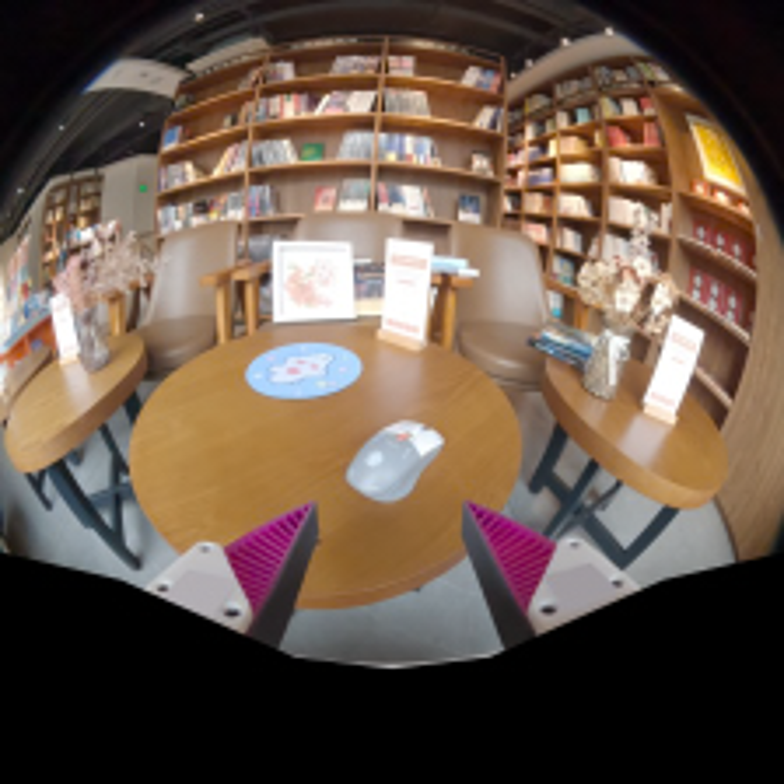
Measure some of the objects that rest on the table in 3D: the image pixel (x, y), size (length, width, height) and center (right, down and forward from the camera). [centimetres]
- gray computer mouse: [397, 456], [10.5, 5.9, 3.8], [0.6, 7.2, 32.2] cm

